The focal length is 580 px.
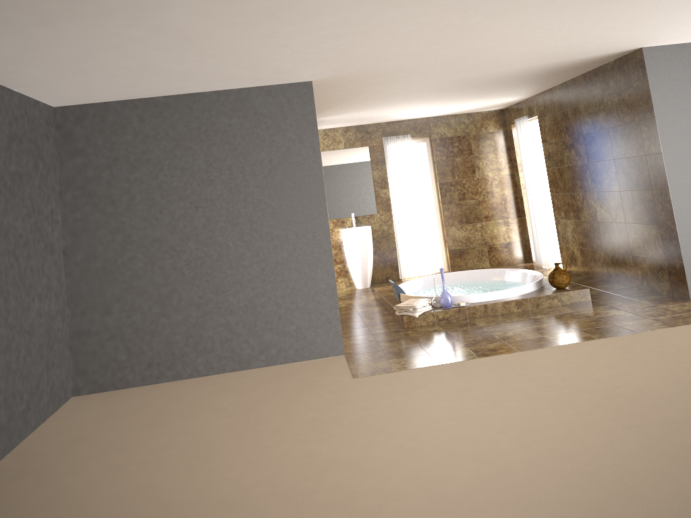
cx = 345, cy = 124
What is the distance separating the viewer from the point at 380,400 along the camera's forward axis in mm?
3935

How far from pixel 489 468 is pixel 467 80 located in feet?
14.2

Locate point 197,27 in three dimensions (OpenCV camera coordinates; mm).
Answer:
(-895, -590, 3523)

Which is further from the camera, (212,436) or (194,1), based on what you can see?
(212,436)

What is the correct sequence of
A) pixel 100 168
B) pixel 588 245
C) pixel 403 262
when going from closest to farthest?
pixel 100 168
pixel 588 245
pixel 403 262

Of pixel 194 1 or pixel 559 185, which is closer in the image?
pixel 194 1

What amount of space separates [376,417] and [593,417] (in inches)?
50.0

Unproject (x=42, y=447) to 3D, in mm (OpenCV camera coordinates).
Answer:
(-1994, 2127, 3843)

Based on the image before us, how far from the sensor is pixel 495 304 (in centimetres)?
599

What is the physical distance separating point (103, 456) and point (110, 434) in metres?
0.38

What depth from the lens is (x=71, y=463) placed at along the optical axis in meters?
3.53

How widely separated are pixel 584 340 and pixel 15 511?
13.1 ft

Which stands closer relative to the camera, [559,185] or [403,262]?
[559,185]

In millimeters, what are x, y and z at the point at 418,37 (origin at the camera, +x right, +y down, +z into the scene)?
(547, -660, 4397)

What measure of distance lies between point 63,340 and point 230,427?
1962 millimetres

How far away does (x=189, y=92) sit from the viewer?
17.4ft

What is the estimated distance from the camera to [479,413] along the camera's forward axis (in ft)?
11.5

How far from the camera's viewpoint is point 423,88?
21.8ft

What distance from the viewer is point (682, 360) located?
3977mm

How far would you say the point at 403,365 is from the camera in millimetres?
4641

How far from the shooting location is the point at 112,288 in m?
5.08

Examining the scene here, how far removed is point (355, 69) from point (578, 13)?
6.27 feet

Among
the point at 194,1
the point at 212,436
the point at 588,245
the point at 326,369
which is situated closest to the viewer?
the point at 194,1
